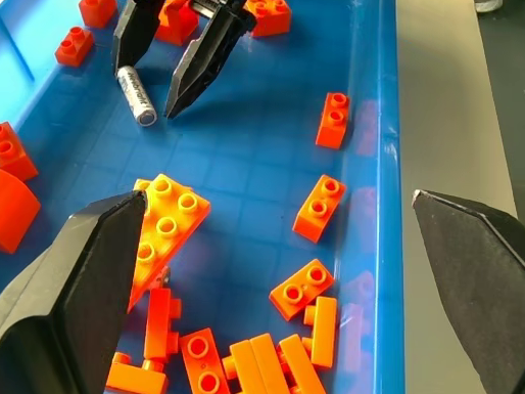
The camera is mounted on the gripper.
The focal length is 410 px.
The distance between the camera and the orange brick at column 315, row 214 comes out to 20.4 cm.
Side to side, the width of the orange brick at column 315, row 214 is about 1.5 cm.
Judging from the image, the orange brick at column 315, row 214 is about 3.4 cm long.
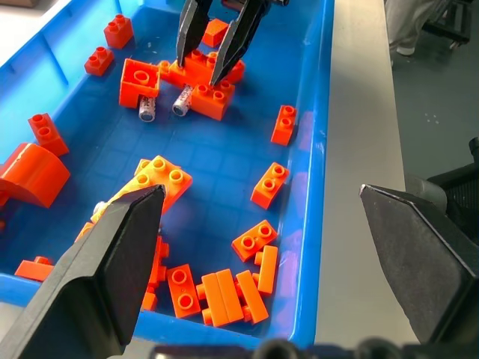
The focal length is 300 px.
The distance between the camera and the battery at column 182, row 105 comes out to 25.5 cm.
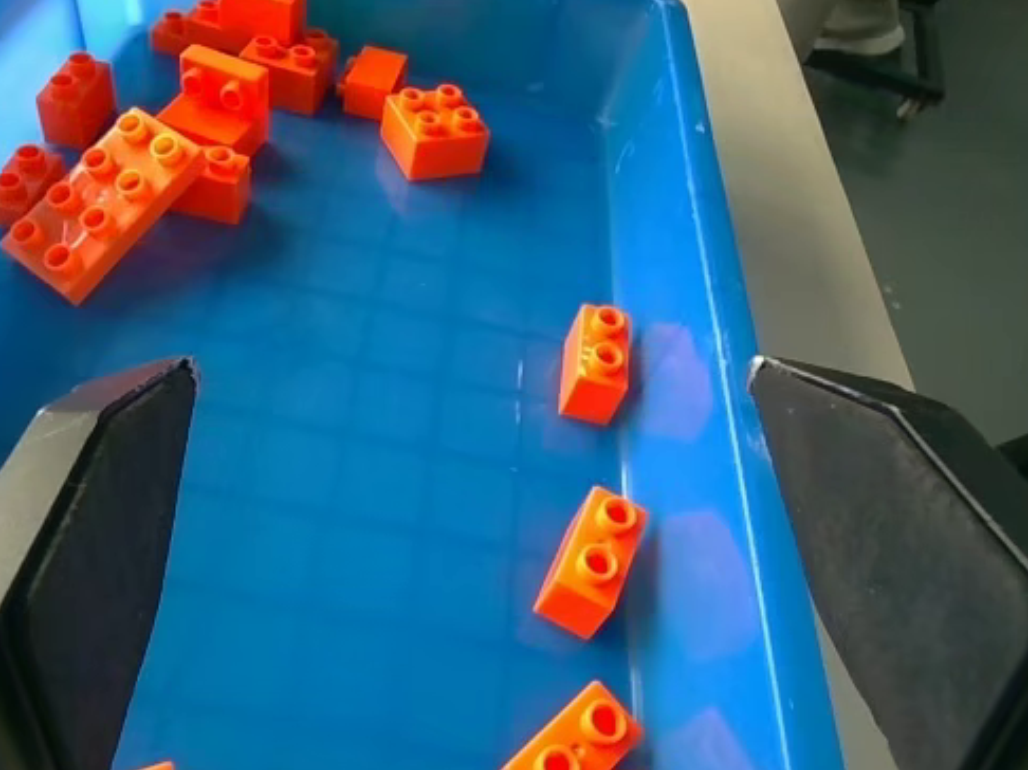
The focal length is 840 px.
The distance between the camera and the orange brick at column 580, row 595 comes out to 19.4 cm.
